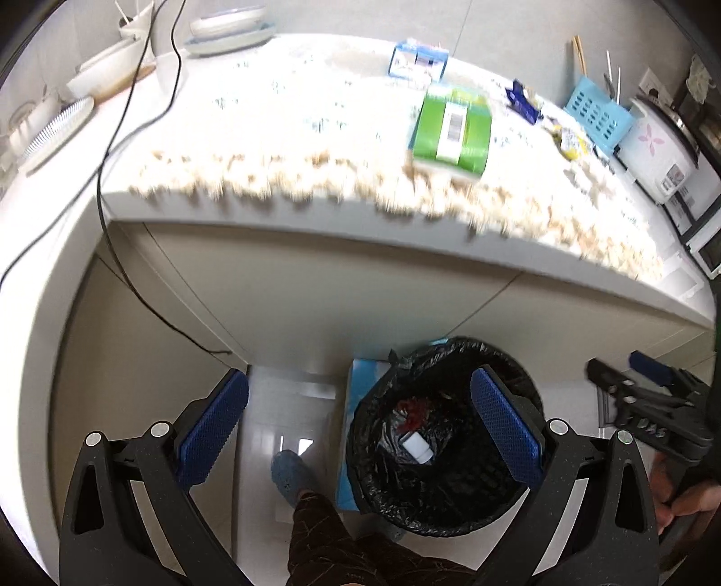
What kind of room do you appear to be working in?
A kitchen
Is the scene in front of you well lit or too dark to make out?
It is well lit, and most objects are easy to make out.
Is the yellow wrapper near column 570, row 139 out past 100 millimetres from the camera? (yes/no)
yes
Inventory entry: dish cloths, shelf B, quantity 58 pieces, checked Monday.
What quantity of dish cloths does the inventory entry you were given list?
58 pieces
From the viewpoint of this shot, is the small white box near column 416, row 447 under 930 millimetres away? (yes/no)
yes
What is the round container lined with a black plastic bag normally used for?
It is used for collecting rubbish.
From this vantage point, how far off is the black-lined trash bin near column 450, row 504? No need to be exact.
The depth is 318 millimetres.
